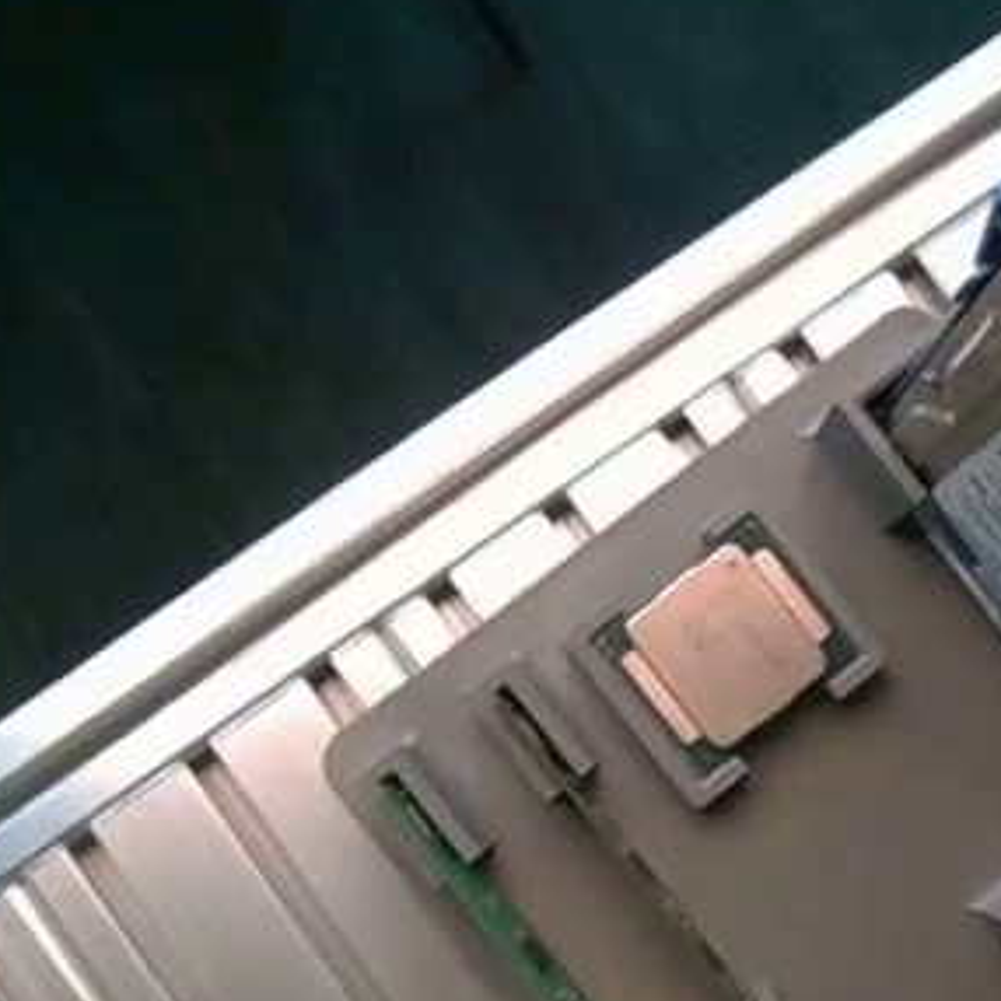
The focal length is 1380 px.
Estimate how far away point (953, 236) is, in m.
0.392
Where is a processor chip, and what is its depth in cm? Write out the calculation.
Pixel: (729, 642)
Opposite edges: (655, 705), (799, 589)
Span in the image = sqrt((799 - 655)^2 + (705 - 589)^2) = 185 px
Actual span: about 4.9 cm
Distance from the camera = focal length * actual span / span in the image = 1380 * 4.9 / 185 = 36.6 cm
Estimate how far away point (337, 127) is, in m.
1.263
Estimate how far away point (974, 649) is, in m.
0.377
